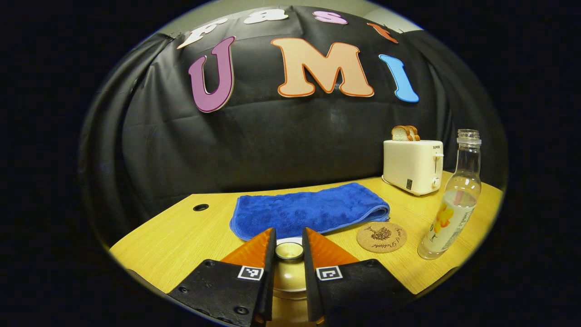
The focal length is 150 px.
[request] Estimate the distance that separates the spot at <195, 94> and the spot at <210, 142>. Report lengths in cm. Round it.
[reply] 24 centimetres.
[request] Which has the larger depth value, the spot at <245, 204> or the spot at <195, 94>?
[reply] The spot at <195, 94>.
[request] Along the viewing direction, how far away is the spot at <274, 193>, in cm? Round it.
[reply] 45 centimetres.
[request] How far off is the spot at <210, 142> from whoever took this picture, in cm? Round it.
[reply] 45 centimetres.
[request] Between the spot at <274, 193> and the spot at <327, 262>, how far is it, in cm? Round it.
[reply] 38 centimetres.
[request] How far is the spot at <179, 94> from the spot at <245, 204>, in cm? Round it.
[reply] 57 centimetres.
[request] Let me know the depth of the spot at <231, 139>. Report lengths in cm. Round it.
[reply] 44 centimetres.
[request] Which has the larger distance to the camera, the spot at <179, 94> or the spot at <327, 262>?
[reply] The spot at <179, 94>.
